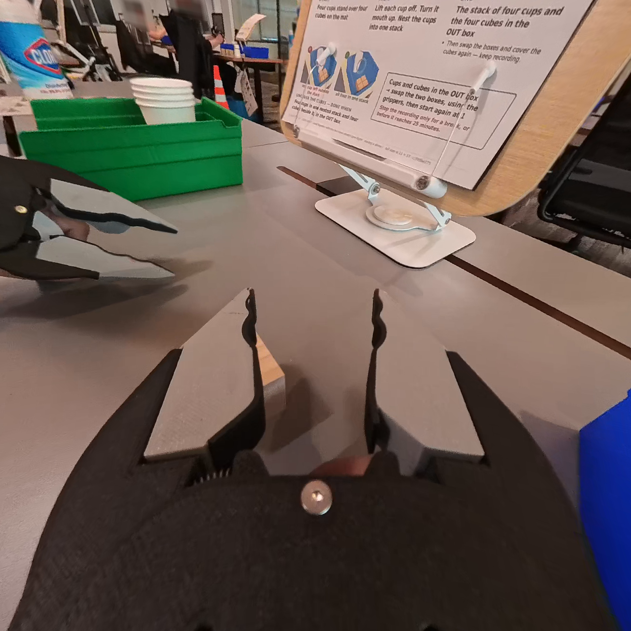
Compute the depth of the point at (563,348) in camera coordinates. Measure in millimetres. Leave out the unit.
264
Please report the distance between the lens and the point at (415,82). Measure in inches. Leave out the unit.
9.8
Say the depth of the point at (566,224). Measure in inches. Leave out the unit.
53.1
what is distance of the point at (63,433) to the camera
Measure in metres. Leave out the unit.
0.183
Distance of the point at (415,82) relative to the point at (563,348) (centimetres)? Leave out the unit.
29.6
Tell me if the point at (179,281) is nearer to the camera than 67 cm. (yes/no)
Yes
